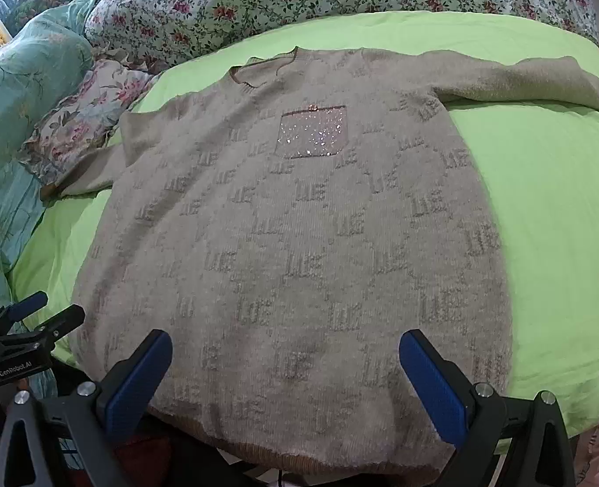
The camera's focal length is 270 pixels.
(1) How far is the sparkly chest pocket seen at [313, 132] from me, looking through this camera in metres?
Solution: 0.257
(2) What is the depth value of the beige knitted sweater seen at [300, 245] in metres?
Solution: 0.197
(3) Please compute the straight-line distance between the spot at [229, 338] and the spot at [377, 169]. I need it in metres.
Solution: 0.172
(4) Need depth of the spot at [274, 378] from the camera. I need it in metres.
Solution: 0.154
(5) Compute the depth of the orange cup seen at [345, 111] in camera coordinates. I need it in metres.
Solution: not in view
